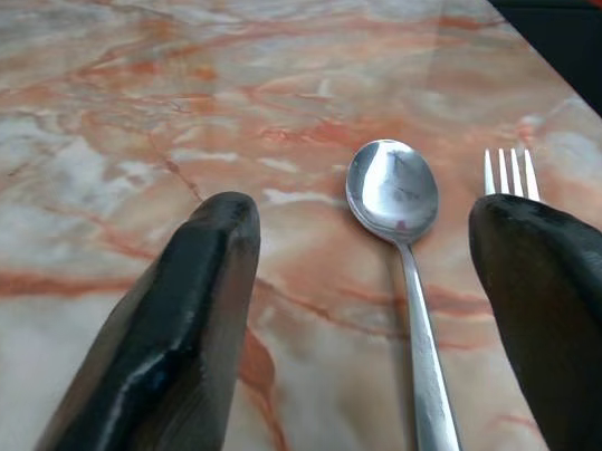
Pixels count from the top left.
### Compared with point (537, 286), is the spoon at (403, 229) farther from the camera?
Yes

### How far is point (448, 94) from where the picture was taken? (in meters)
Roughly 0.307 m

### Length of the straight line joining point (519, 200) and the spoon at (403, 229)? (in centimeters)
Roughly 8.5 cm

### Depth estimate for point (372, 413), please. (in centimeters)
Roughly 12.4 cm

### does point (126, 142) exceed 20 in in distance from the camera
No

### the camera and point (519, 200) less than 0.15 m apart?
Yes

